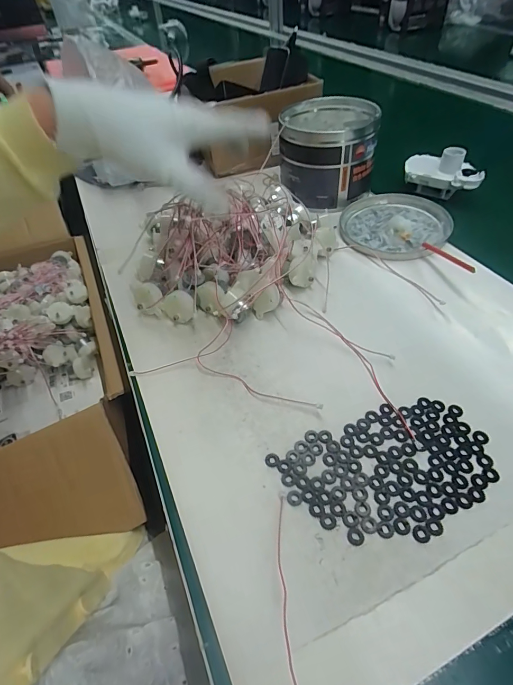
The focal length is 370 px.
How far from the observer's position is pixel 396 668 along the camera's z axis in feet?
0.638

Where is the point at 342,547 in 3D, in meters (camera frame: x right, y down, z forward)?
(0.055, 0.130, 0.233)

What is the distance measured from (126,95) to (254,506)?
1.027 ft

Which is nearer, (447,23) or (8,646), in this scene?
(8,646)

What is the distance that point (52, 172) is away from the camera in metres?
0.282

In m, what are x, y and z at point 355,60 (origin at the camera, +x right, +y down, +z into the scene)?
(0.283, -0.806, 1.049)

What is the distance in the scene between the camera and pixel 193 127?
0.308 m

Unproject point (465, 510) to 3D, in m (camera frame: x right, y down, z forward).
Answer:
(0.138, 0.110, 0.242)

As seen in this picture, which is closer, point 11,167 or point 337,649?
point 337,649

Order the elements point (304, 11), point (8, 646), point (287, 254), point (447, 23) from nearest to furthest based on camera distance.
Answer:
point (8, 646) → point (287, 254) → point (447, 23) → point (304, 11)

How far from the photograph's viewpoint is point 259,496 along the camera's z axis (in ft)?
0.844

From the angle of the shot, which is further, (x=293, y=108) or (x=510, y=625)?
(x=293, y=108)

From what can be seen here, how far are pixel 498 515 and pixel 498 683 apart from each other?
8.7cm

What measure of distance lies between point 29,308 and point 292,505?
1.635 feet

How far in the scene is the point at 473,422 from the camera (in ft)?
0.923

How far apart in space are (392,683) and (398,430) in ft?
0.487

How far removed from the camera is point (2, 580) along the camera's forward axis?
21.2 centimetres

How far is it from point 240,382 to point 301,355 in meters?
0.061

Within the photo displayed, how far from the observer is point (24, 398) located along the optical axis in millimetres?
515

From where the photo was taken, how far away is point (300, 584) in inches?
8.72

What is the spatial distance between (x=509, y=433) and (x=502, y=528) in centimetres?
7.3

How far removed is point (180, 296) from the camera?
0.364 m

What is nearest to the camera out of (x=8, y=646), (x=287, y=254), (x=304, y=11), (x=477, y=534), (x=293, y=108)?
(x=8, y=646)
